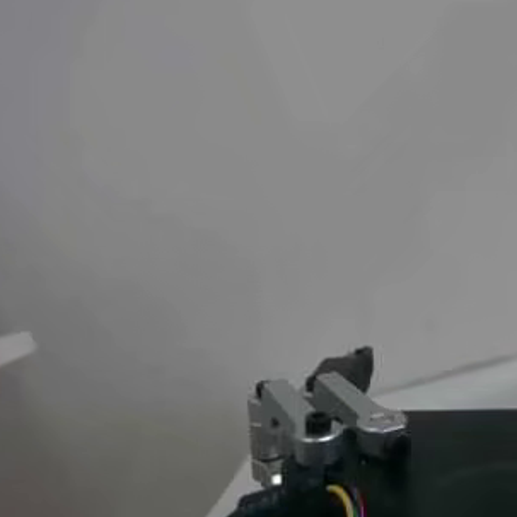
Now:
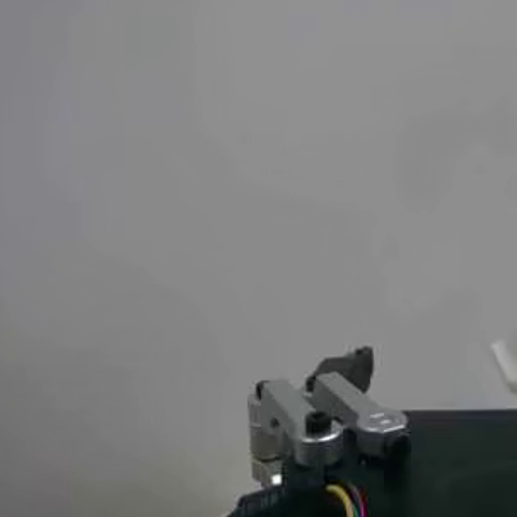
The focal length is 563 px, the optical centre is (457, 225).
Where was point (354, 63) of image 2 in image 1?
out of view
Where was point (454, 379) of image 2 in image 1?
[509, 293]
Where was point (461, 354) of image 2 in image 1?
[515, 268]
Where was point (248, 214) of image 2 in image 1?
[306, 133]
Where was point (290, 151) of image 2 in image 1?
[345, 69]
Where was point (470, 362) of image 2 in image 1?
out of view
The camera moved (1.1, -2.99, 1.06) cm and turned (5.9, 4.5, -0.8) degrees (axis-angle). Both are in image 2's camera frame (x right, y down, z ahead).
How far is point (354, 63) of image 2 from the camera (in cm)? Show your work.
Match in image 1: out of view, so can't triangulate
Depth ≈ 62.6 cm
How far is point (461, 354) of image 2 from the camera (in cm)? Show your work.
Match in image 1: (515, 268)
Lens distortion: small
Corrected for the turn = (515, 268) rotated by (-5.9, -4.5, 0.8) degrees = (470, 327)
Shift in y = 327 - 354 = -27 px
Pixels from centre = 327 - 225 = 102 px
Depth = (focal length * move down - pixels from centre * move ahead) / shift = (563 * (-2.99) - 102 * 1.06) / (-27) = (-1683.37 - 108.12) / (-27) = -1791.49 / (-27) = 66.4 cm
